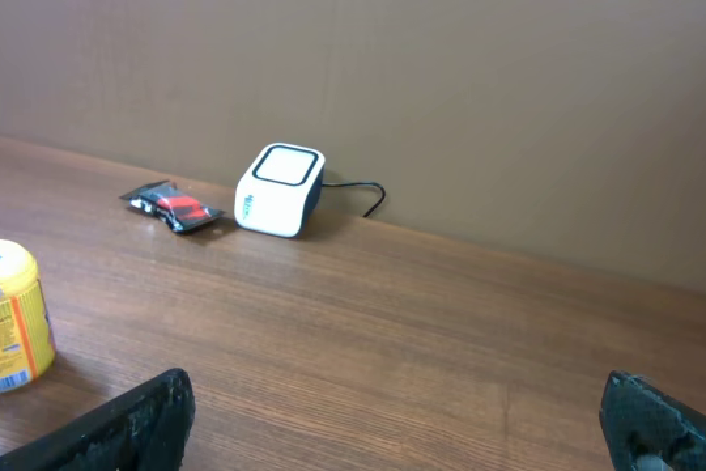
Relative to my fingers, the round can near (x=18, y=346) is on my left.
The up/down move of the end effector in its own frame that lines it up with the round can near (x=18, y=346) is 11 cm down.
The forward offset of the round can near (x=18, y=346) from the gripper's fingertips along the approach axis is 15 cm.
